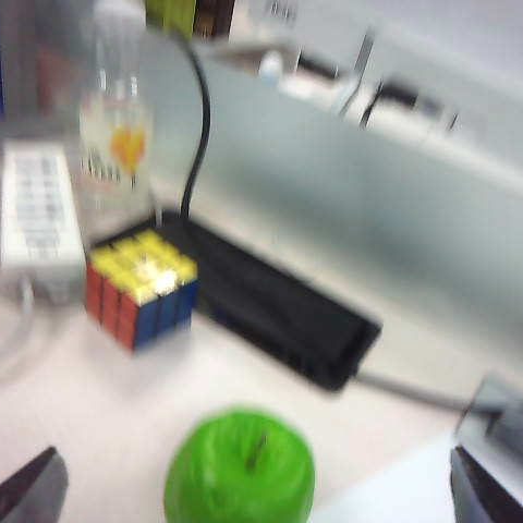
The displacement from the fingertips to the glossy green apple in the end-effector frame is 2.4cm left, 13.6cm down and 9.5cm forward.
